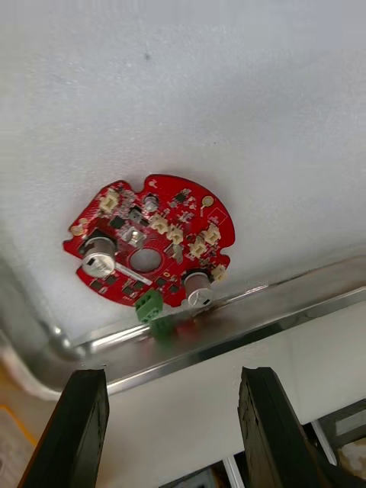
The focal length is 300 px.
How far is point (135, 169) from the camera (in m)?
0.159
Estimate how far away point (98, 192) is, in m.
0.145
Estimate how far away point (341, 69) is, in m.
0.159
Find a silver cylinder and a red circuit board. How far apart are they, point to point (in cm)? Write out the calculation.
Silver cylinder: at (99, 256), depth ≈ 14.5 cm
Red circuit board: at (191, 209), depth ≈ 15.7 cm
Difference in the image plane ≈ 5.1 cm
Depth difference = 15.7 - 14.5 = 1.2 cm
Straight-line distance = sqrt(difference in the image plane^2 + depth difference^2) = sqrt(5.1^2 + 1.2^2) = 5.2 cm
